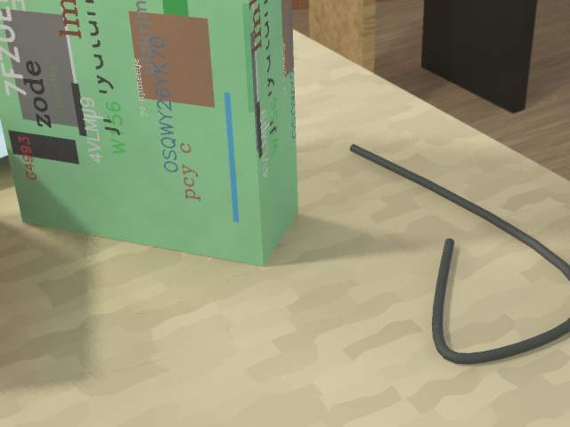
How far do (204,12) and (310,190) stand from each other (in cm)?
17.4

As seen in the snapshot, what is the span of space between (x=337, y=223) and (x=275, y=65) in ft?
0.379

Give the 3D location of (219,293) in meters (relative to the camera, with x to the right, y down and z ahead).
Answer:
(-0.036, 0.043, 0.507)

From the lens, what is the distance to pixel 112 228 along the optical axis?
551 mm

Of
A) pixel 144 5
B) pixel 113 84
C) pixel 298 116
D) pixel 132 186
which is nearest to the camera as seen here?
pixel 144 5

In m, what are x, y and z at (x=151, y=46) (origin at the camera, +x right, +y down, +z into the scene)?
(-0.068, -0.085, 0.476)

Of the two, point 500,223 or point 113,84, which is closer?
point 113,84

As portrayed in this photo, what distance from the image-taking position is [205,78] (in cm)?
47.5

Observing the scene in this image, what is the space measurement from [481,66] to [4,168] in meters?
2.166

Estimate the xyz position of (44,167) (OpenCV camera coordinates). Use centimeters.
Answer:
(-14.1, -2.7, 54.5)

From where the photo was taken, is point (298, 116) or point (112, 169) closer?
point (112, 169)

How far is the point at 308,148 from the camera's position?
2.121ft

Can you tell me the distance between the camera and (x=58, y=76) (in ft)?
1.663

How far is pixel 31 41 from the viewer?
50.1cm

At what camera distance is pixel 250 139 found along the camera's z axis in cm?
48.4

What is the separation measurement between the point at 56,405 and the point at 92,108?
16.5cm

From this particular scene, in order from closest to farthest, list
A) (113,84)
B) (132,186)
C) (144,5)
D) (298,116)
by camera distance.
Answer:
1. (144,5)
2. (113,84)
3. (132,186)
4. (298,116)

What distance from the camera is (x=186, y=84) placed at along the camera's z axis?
0.480 m

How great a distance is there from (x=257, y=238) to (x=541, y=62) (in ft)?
8.345

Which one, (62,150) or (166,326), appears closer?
(166,326)

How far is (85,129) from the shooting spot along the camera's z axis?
0.519m

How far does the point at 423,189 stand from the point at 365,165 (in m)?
0.048

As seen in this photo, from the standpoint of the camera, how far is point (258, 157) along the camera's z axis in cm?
49.1
